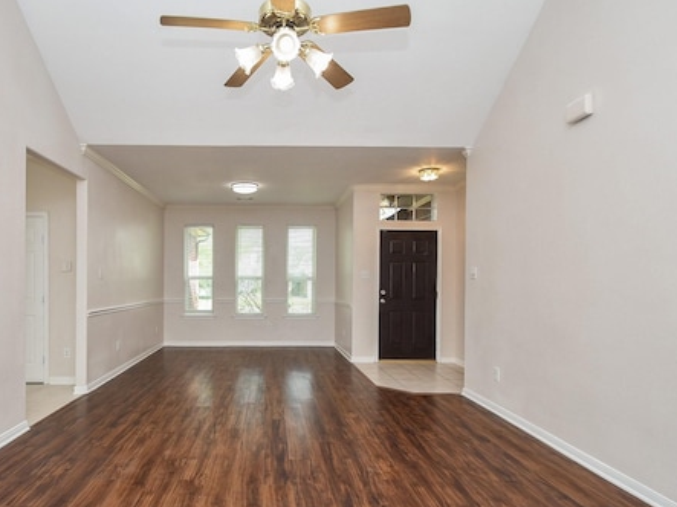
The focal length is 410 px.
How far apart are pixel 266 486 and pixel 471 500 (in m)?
1.13

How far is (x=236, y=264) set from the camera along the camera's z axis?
294 inches

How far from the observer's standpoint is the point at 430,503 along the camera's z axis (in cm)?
220

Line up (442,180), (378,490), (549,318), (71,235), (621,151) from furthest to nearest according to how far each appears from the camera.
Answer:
(442,180) → (71,235) → (549,318) → (621,151) → (378,490)

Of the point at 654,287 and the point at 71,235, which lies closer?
the point at 654,287

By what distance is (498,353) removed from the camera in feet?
12.8

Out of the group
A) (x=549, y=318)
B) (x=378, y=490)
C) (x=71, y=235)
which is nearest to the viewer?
(x=378, y=490)

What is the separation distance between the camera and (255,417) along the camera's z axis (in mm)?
3427

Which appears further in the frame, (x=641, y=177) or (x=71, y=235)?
(x=71, y=235)

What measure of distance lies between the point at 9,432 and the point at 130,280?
2968mm

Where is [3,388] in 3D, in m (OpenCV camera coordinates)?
(-2.41, 0.97, 2.58)

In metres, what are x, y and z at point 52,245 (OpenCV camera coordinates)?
(-3.26, -0.10, 4.24)

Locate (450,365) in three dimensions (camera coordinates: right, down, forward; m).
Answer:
(1.56, 1.64, 6.07)

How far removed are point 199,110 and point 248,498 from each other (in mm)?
3223

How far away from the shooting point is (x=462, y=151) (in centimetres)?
458

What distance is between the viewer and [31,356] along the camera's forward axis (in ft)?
13.7

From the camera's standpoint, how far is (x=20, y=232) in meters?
2.83

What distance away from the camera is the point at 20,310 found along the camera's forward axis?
2818 mm

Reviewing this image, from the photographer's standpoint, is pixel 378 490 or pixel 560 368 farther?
pixel 560 368

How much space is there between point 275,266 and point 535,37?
207 inches

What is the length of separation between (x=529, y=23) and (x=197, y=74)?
2681mm

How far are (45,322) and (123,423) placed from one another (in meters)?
1.98

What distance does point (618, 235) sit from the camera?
2678 millimetres
